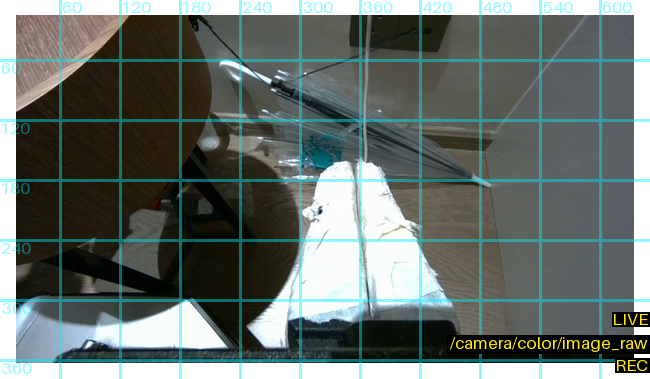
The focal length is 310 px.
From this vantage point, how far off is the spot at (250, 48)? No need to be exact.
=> Roughly 62 centimeters from the viewpoint.
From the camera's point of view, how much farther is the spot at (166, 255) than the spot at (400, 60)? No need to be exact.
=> 14 centimeters farther.
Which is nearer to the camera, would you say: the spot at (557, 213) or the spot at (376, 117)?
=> Should be the spot at (557, 213).
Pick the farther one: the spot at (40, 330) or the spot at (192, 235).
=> The more distant is the spot at (192, 235).
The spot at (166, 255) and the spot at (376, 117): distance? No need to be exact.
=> Approximately 60 centimeters.
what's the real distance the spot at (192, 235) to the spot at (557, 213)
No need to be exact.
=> My estimate is 75 centimeters.
